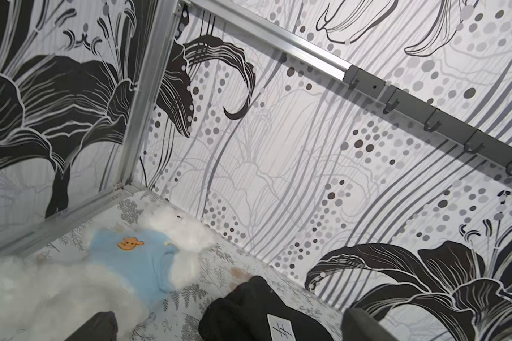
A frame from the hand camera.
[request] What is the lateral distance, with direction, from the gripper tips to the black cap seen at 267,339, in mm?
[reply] right by 59
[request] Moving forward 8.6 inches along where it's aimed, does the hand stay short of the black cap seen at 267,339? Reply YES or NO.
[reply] NO.
